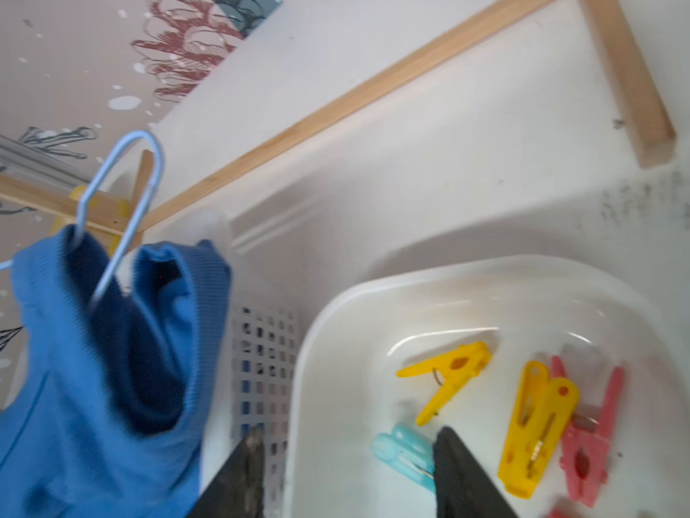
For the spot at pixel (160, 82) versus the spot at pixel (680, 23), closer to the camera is the spot at pixel (680, 23).
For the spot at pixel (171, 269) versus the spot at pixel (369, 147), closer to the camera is the spot at pixel (171, 269).
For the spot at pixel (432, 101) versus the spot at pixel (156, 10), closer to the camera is the spot at pixel (432, 101).
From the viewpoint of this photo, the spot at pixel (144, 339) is 6.5 inches away.
